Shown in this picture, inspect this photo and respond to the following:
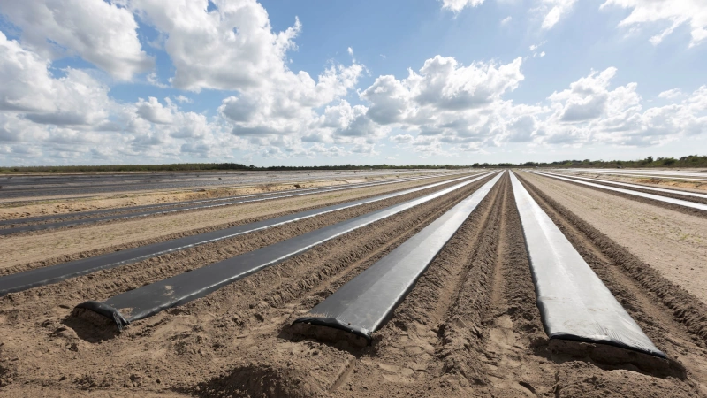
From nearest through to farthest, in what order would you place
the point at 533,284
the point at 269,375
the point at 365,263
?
1. the point at 269,375
2. the point at 533,284
3. the point at 365,263

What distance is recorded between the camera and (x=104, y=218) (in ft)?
30.3

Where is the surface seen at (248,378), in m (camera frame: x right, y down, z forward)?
(-0.78, 1.33, 2.22)

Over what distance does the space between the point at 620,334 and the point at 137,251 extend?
22.8ft

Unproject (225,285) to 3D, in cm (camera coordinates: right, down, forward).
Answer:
(-178, 120, 414)

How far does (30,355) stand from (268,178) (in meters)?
33.2

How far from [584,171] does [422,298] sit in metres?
67.6

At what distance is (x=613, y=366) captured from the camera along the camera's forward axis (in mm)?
2469

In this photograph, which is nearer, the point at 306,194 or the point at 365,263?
the point at 365,263

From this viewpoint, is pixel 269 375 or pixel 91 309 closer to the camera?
pixel 269 375

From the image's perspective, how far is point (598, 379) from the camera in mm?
2100

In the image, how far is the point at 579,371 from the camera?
7.54ft

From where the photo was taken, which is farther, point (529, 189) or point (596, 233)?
point (529, 189)

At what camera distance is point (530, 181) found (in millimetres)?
29703

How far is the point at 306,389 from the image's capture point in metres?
2.09

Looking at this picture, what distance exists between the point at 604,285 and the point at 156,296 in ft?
18.9

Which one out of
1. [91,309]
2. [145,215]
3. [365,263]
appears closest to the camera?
[91,309]

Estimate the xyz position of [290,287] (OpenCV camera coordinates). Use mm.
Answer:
(-884, 1231, 4172)

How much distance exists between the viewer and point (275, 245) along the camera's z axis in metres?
5.97

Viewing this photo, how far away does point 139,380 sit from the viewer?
235 cm

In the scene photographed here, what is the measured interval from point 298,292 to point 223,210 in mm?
8067

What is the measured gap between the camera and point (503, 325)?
3211mm

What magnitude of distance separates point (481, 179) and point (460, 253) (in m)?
29.0
